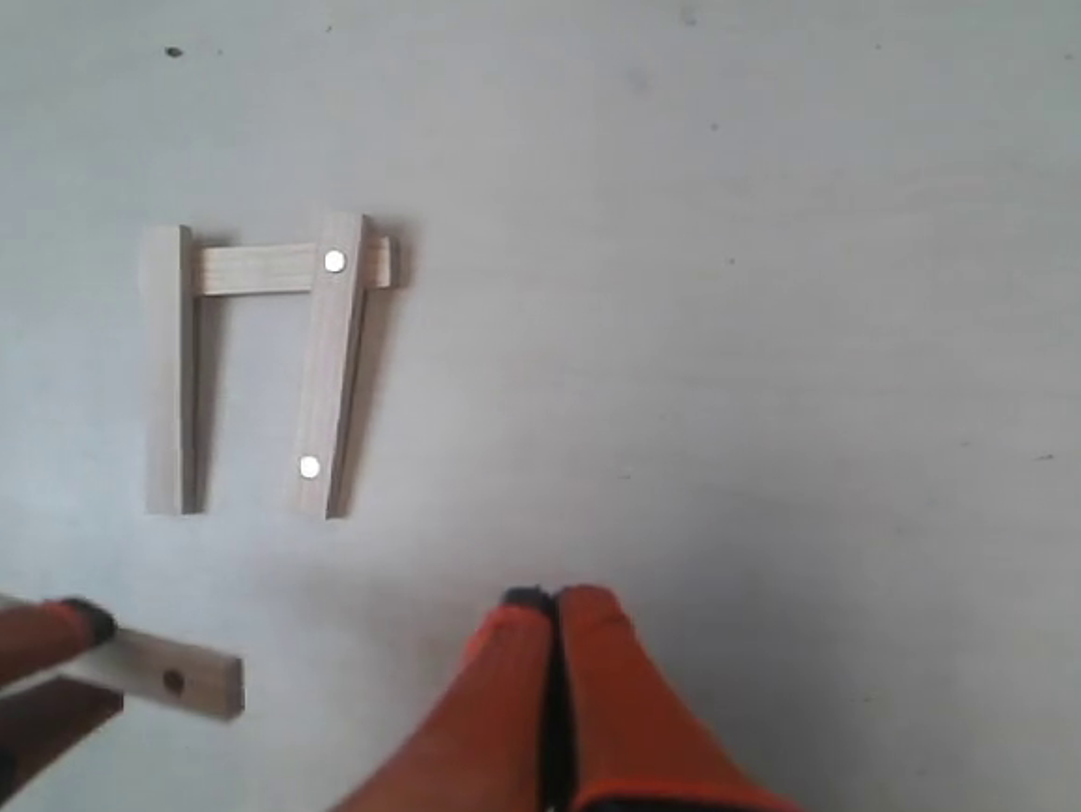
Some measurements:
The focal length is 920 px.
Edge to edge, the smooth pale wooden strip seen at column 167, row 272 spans 2cm.
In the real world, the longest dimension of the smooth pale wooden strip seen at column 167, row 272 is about 11cm.
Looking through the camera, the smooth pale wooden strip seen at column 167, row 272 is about 35cm away.
